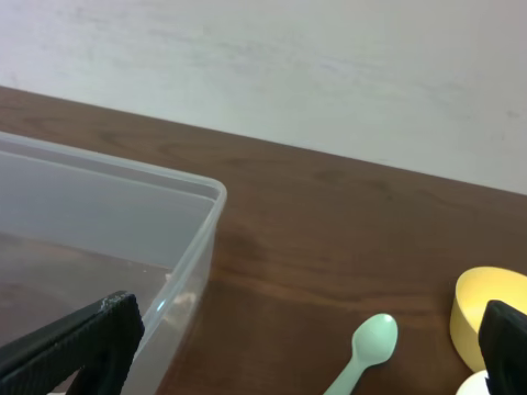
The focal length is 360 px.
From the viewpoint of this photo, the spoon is 29.8 centimetres away.
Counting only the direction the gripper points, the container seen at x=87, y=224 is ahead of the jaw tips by 20.9 centimetres.
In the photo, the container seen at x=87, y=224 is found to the left of the gripper.
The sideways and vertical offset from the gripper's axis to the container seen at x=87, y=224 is 20.0 centimetres left and 8.6 centimetres down.
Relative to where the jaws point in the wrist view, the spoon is 15.9 centimetres down.
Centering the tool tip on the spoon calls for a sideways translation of 5.8 centimetres right.
